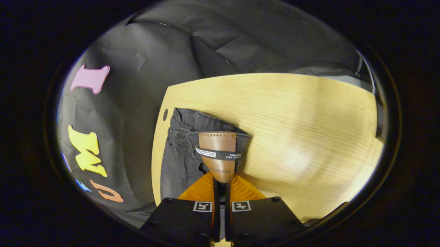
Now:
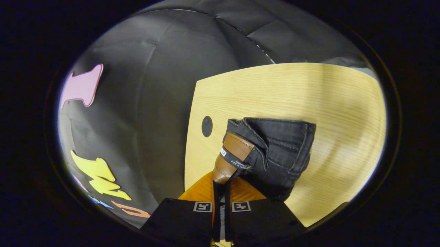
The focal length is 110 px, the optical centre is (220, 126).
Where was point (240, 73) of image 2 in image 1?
[182, 85]
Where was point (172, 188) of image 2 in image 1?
[140, 166]
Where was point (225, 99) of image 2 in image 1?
[174, 99]
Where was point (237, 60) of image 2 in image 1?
[200, 72]
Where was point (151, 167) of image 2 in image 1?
[128, 143]
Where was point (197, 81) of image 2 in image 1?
[168, 87]
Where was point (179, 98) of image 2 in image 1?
[155, 97]
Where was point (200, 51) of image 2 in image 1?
[174, 65]
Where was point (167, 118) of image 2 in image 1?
[145, 109]
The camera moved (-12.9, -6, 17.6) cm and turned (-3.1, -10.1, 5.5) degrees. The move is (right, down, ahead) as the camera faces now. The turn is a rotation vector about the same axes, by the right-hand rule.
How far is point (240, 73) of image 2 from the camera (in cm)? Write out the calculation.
Match in image 1: (182, 85)
Lens distortion: too large to triangulate
Depth by eye: about 19.2 cm
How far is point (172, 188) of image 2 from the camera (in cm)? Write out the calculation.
Match in image 1: (140, 166)
Lens distortion: too large to triangulate
Depth by eye: about 42.8 cm
